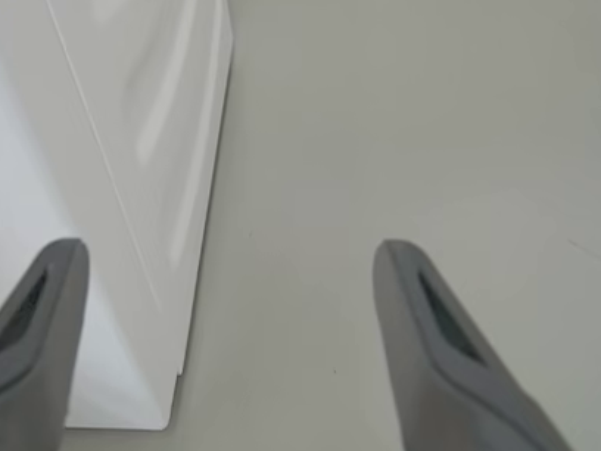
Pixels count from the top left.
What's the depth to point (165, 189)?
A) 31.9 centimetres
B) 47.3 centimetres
B)
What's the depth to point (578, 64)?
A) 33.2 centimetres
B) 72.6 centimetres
B)
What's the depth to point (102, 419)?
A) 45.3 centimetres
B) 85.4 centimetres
A)
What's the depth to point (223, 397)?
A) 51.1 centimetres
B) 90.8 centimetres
A)
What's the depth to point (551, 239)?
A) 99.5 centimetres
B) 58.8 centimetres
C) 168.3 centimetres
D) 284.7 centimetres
B)
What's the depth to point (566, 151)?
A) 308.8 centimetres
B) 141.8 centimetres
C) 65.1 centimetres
C)
